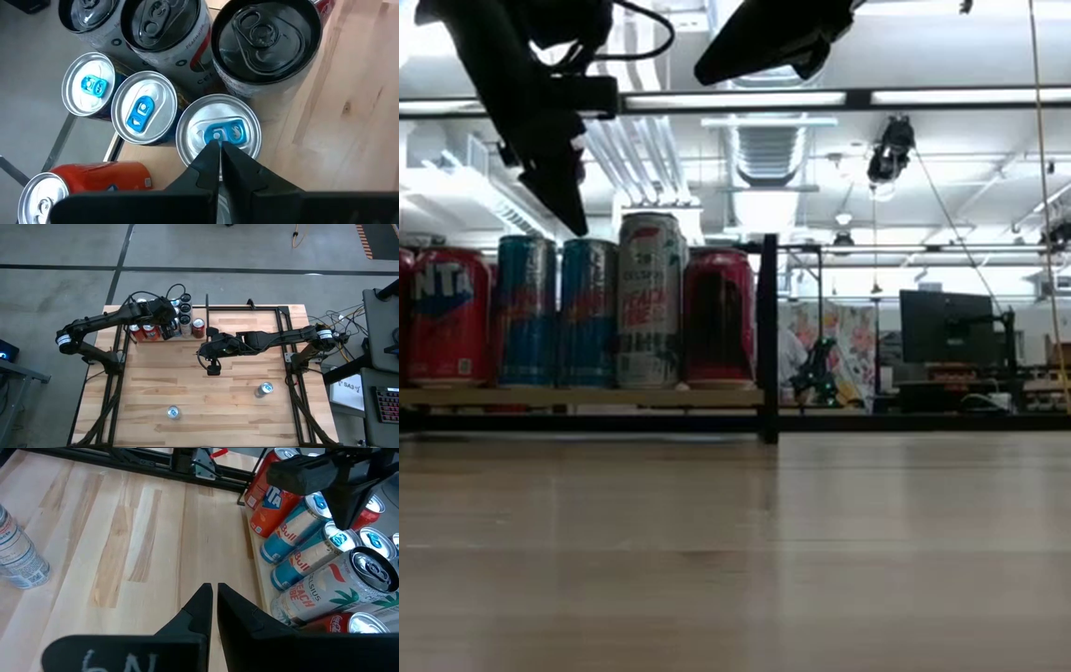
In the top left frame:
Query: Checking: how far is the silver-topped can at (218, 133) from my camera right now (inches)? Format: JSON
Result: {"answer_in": 4.7}
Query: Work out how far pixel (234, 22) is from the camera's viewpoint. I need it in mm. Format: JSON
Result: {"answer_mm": 108}
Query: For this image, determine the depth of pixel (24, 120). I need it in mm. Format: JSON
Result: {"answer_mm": 1608}
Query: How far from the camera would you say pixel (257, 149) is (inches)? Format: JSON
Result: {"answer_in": 4.4}
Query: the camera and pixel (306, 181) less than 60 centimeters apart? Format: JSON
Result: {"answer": true}
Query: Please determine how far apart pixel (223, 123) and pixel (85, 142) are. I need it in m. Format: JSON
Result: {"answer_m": 1.525}
